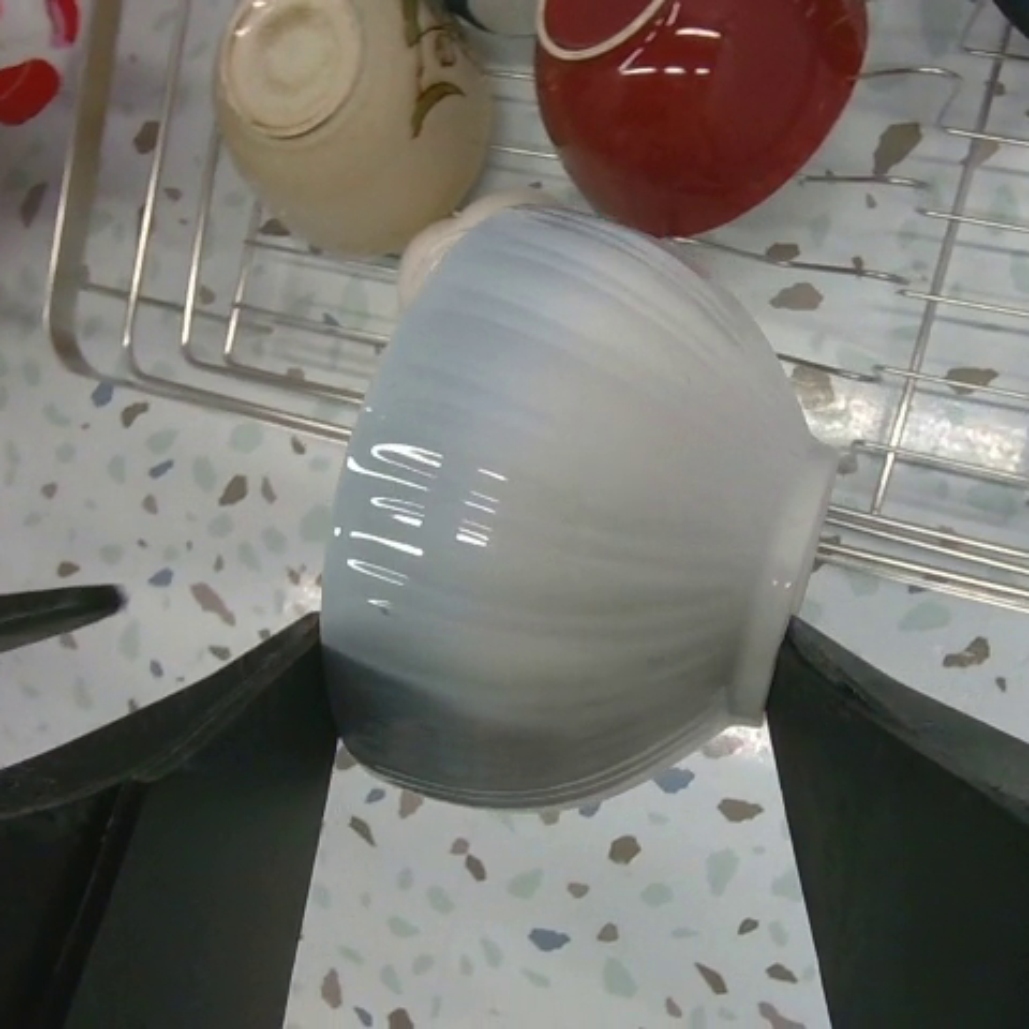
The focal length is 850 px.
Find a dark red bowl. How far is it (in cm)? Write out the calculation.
Location: (684, 108)
Edge pixels: (543, 117), (837, 117)
Span in pixels = 837 − 543 = 294 px
True span ≈ 9.6 cm
Distance = focal length × true span ÷ span in pixels = 850 × 9.6 ÷ 294 = 27.8 cm
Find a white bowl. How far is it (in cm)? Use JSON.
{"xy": [584, 483], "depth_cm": 11.6}
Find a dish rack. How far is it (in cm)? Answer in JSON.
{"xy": [985, 288], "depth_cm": 33.8}
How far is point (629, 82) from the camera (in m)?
0.257
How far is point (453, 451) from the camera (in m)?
0.116
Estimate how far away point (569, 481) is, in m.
0.116
